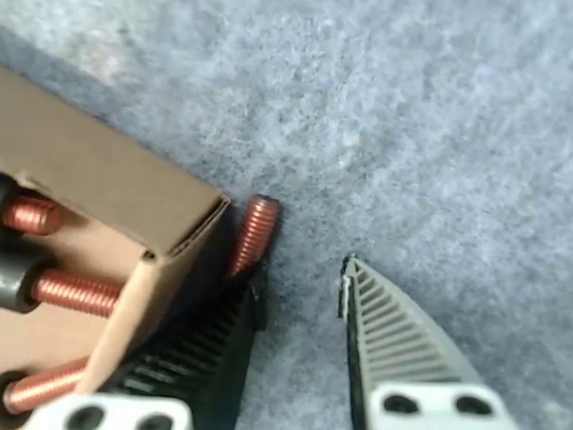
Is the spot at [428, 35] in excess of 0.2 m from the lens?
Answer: No.
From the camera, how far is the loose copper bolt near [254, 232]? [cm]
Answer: About 11.9 cm.
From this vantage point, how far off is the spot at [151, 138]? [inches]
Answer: About 4.7 in.
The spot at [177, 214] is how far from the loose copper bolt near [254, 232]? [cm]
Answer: About 2.9 cm.
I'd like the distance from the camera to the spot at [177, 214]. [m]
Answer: About 0.096 m.
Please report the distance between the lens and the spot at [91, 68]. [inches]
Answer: About 4.6 in.
